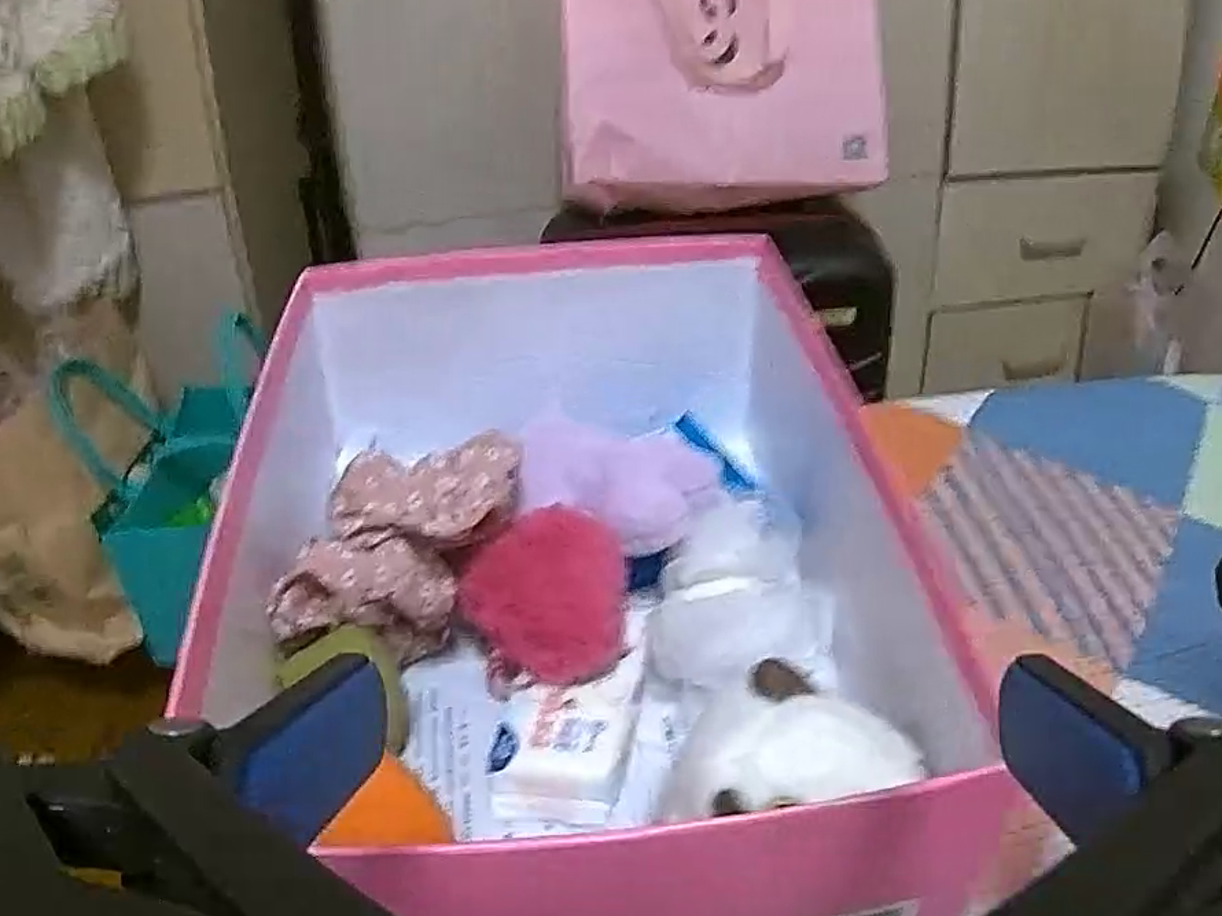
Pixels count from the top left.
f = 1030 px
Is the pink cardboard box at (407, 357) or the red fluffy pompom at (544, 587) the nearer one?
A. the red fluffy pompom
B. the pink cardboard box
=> A.
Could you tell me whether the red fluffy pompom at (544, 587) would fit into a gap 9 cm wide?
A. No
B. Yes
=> B.
